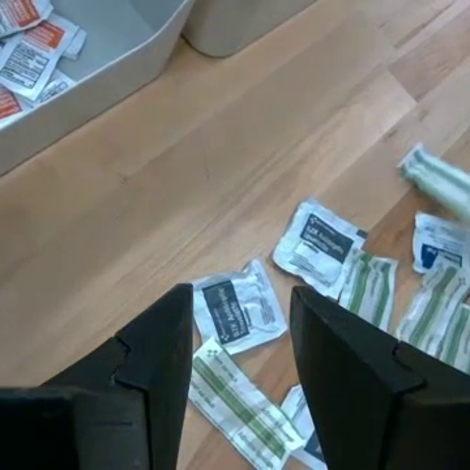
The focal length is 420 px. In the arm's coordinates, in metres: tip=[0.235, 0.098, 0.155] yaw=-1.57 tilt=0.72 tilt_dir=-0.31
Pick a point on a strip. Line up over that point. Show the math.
Strip: at (452, 189)
Spot straight below the gripper: (158, 351)
Error right in the picture ~ 0.219 m
Error up in the picture ~ 0.121 m
Picture right, in the arm's axes = (cos(yaw), sin(yaw)) = (cos(-1.57), sin(-1.57)) = (0.001, -1.000)
Picture up, in the arm's axes = (-sin(yaw), cos(yaw)) = (1.000, 0.001)
Move = error right * picture right + error up * picture up = 0.219 * (0.001, -1.000) + 0.121 * (1.000, 0.001) = (0.121, -0.219) m
Target = tip + move = (0.235, 0.098) + (0.121, -0.219) = (0.356, -0.121) m
Distance to move = sqrt(0.121**2 + (-0.219)**2) = 0.250 m
Lined up already (within 0.02 m)? 0.250 >= 0.02, so no
